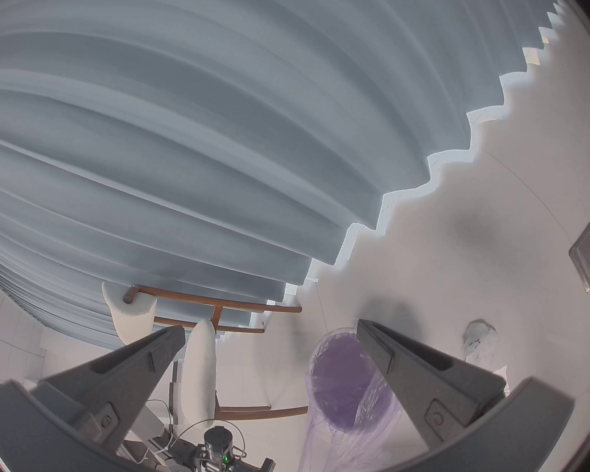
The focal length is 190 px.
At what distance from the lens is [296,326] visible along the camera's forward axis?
2.683 feet

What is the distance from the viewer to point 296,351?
2.494ft

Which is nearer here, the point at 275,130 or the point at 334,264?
the point at 275,130

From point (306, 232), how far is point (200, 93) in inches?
19.53

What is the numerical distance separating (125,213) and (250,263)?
44.9 cm

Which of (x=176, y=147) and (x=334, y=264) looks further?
(x=334, y=264)

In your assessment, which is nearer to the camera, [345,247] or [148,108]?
[148,108]

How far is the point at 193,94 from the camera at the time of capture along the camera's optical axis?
0.268 meters

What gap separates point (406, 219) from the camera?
0.574 meters

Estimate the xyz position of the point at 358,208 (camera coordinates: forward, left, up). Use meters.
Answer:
(0.567, -0.194, 0.085)

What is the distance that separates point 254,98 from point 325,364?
24.53 inches

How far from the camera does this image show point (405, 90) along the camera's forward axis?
339 mm

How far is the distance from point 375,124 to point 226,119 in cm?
34.3

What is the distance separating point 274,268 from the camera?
74.5 cm

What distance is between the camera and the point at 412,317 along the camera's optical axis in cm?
47.2

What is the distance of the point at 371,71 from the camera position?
0.996ft

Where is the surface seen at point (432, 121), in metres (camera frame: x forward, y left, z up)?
(0.402, -0.376, 0.303)

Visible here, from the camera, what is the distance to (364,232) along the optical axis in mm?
697

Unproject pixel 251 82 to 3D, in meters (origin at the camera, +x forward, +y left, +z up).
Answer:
(0.302, 0.079, 0.302)

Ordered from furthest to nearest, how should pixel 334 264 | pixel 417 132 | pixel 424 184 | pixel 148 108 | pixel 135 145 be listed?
1. pixel 334 264
2. pixel 424 184
3. pixel 417 132
4. pixel 135 145
5. pixel 148 108

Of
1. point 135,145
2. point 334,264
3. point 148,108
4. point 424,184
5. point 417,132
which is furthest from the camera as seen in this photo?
point 334,264

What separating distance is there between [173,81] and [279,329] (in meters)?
1.022

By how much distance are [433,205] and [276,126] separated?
502 millimetres
